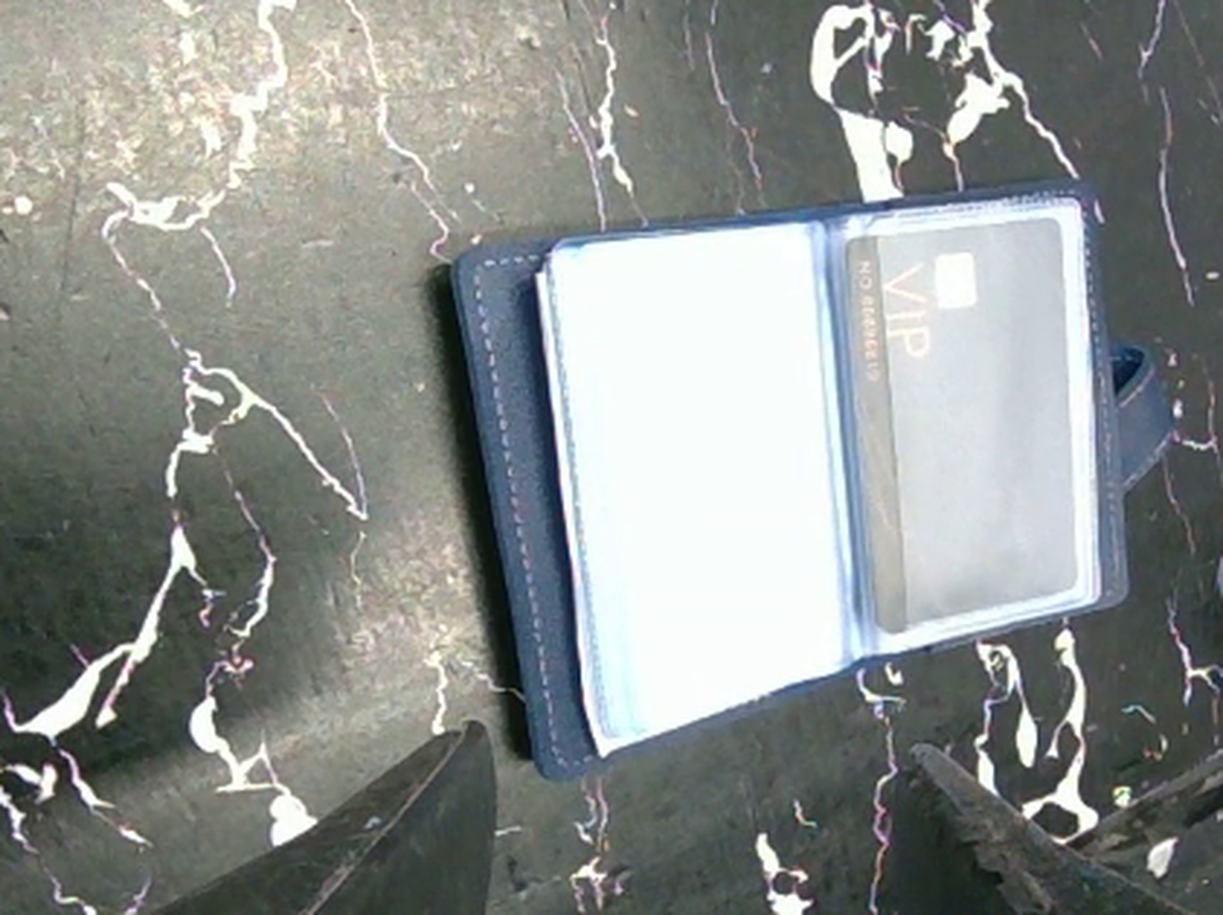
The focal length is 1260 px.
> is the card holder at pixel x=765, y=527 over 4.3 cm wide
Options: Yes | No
Yes
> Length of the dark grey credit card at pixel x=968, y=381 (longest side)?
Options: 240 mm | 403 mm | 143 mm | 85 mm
85 mm
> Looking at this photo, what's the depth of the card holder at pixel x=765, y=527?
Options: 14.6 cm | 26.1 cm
26.1 cm
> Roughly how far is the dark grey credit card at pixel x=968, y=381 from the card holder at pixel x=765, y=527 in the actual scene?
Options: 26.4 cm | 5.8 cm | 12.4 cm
5.8 cm
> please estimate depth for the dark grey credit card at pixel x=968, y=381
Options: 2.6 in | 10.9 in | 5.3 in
10.9 in
